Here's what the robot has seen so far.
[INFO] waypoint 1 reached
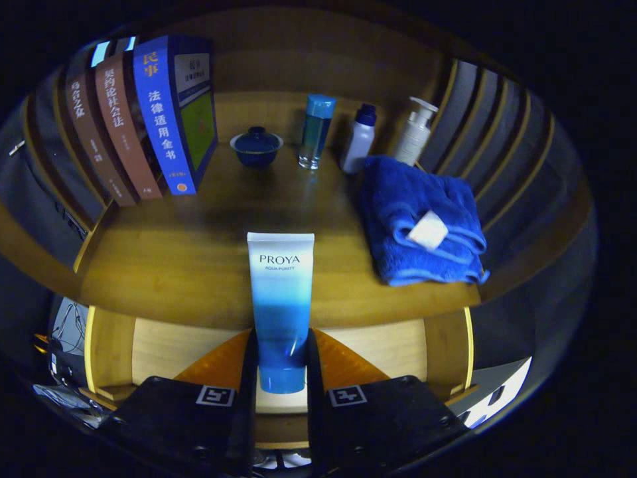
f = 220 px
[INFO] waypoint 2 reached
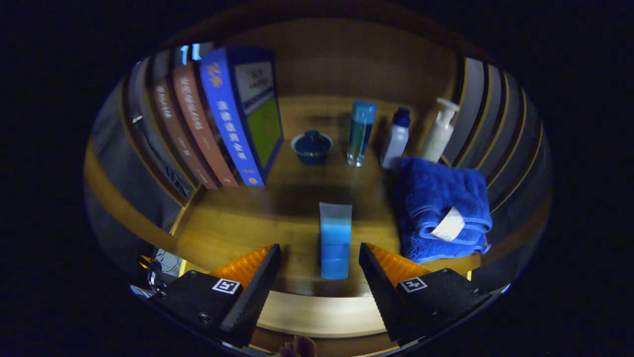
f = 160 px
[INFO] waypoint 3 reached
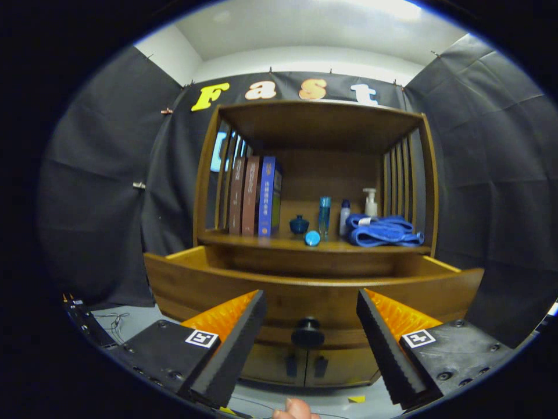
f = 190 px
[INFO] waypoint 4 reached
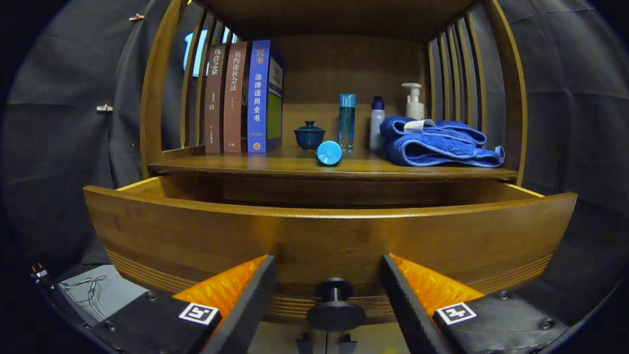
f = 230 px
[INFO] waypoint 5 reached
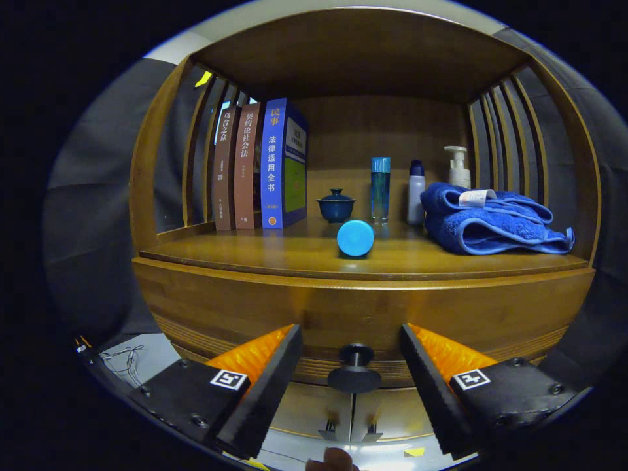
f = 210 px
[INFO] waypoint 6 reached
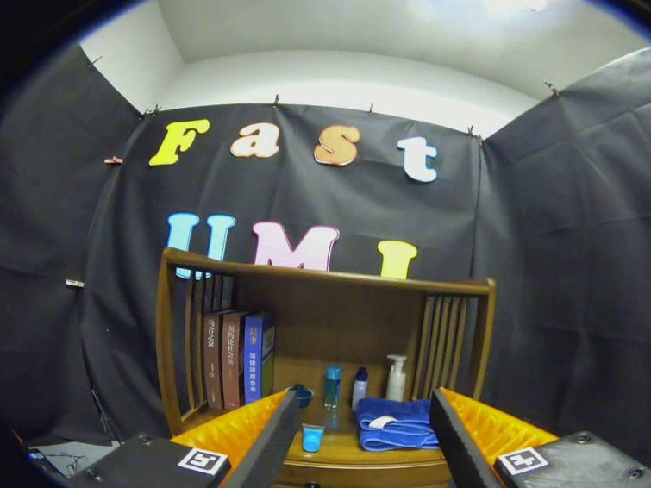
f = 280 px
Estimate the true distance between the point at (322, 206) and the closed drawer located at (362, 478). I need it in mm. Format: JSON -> {"answer_mm": 1022}
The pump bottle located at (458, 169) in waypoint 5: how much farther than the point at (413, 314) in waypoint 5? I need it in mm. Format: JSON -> {"answer_mm": 200}
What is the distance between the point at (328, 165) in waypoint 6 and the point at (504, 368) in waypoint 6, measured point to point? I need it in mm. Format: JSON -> {"answer_mm": 1185}
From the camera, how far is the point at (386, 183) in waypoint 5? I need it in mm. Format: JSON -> {"answer_mm": 363}
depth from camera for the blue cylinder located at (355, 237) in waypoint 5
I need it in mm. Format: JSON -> {"answer_mm": 180}
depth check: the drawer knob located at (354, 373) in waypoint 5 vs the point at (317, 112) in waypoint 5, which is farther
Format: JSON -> {"answer": "point at (317, 112) in waypoint 5"}
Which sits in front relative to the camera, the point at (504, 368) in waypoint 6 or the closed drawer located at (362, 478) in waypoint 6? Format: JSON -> {"answer": "closed drawer located at (362, 478) in waypoint 6"}
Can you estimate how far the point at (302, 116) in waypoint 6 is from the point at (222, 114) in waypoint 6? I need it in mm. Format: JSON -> {"answer_mm": 441}
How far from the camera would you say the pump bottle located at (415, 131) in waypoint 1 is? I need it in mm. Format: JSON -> {"answer_mm": 275}
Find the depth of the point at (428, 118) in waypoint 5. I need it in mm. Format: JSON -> {"answer_mm": 389}
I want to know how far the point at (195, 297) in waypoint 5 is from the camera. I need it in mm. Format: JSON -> {"answer_mm": 165}
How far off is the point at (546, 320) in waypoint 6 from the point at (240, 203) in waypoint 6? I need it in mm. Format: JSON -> {"answer_mm": 1250}
